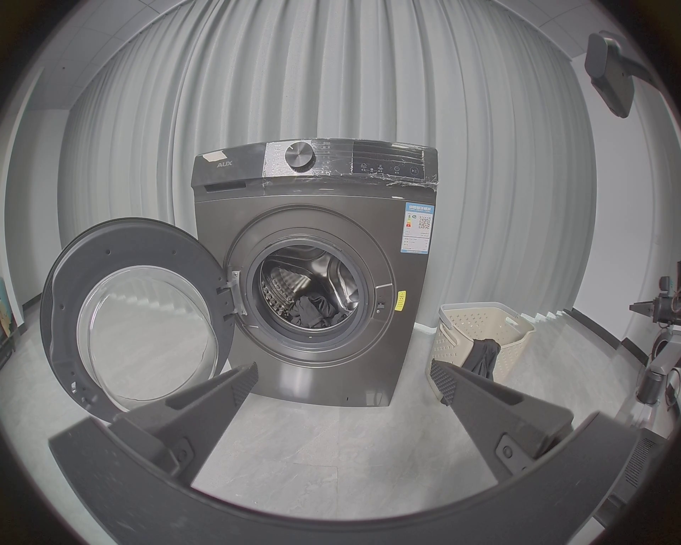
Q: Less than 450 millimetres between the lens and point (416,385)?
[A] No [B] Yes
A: A
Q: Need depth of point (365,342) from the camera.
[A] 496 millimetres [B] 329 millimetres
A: A
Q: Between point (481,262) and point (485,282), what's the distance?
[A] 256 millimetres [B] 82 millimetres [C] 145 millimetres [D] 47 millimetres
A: C
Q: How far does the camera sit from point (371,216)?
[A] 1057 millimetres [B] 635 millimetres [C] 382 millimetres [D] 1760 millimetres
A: C
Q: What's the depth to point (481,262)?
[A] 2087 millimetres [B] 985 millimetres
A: B
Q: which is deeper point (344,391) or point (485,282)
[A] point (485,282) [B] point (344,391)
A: A
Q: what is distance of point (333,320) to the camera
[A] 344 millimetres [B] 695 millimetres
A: B
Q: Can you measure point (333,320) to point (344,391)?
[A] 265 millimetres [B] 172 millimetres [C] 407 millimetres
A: A
